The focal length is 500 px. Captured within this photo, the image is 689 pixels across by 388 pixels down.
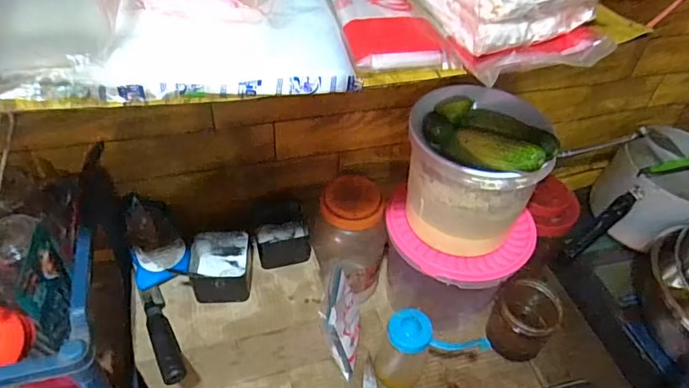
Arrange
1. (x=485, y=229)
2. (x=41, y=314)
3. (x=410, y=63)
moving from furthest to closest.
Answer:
(x=485, y=229), (x=41, y=314), (x=410, y=63)

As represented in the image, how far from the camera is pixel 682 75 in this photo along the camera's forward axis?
0.861 meters

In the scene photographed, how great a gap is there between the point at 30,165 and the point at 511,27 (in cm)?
56.2

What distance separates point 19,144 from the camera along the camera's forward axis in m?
0.567

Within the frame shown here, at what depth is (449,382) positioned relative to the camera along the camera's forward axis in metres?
0.766

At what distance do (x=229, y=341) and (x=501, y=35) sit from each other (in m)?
0.498

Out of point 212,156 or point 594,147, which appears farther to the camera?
point 594,147

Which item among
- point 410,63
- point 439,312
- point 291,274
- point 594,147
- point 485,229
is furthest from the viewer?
point 594,147

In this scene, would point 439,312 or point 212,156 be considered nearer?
point 212,156

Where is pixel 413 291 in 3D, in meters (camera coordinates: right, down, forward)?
(0.114, 0.160, 0.825)

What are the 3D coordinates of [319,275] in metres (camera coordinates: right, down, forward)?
(-0.036, 0.118, 0.725)

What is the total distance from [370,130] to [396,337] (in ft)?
0.946

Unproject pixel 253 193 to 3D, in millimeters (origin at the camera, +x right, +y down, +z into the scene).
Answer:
(-134, -1, 740)

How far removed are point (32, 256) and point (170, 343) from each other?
219 mm

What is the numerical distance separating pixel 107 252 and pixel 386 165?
16.77 inches

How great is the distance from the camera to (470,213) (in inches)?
24.00

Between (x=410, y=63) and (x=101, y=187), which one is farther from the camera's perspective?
(x=101, y=187)

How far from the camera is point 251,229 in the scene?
0.760 m

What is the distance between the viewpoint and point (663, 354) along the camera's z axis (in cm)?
73.8

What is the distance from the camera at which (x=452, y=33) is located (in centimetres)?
37.2

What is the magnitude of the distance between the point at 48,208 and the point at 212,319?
9.44 inches

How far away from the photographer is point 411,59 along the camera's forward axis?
13.63 inches

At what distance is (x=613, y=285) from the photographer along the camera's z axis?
2.725 feet
